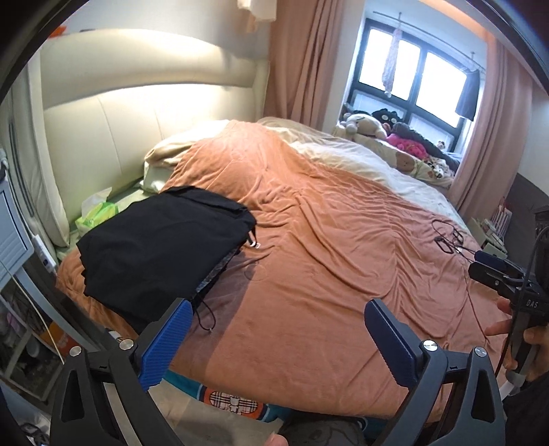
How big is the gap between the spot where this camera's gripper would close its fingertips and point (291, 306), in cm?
30.2

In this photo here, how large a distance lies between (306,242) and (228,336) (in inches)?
13.43

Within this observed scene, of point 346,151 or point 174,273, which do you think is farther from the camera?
point 346,151

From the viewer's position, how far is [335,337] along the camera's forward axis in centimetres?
36.4

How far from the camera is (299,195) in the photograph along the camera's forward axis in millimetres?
748

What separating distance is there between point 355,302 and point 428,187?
140.2 cm

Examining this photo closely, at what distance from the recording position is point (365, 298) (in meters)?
0.454

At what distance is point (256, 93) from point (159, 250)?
1.544 m

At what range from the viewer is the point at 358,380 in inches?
11.42

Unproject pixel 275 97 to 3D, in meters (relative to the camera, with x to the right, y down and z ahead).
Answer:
(0.004, -1.089, 1.393)

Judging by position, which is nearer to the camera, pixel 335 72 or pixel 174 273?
pixel 174 273

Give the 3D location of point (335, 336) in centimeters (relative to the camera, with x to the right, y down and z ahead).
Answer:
(11.7, 19.0, 36.5)

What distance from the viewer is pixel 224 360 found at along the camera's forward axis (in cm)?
30.4

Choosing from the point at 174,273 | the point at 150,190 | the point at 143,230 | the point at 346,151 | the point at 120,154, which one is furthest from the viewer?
the point at 346,151

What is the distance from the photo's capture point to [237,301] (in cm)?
40.2

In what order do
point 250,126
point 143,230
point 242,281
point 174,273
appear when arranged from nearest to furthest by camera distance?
point 174,273, point 143,230, point 242,281, point 250,126

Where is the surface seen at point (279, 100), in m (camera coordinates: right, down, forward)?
(0.040, -1.044, 1.381)

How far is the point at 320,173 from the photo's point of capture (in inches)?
36.56

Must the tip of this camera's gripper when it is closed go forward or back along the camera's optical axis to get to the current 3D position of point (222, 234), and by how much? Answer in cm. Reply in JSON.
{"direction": "forward", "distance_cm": 19.9}

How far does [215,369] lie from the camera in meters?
0.288

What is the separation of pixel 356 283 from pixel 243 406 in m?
0.403

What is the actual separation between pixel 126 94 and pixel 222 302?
74.0cm

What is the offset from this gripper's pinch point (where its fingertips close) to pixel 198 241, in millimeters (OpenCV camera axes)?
(-113, -29, 170)

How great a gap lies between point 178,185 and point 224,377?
0.530 m

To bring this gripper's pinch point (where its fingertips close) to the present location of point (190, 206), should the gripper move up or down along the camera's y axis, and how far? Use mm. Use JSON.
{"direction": "up", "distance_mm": 91}

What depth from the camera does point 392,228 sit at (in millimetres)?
721

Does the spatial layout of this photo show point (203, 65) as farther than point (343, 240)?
Yes
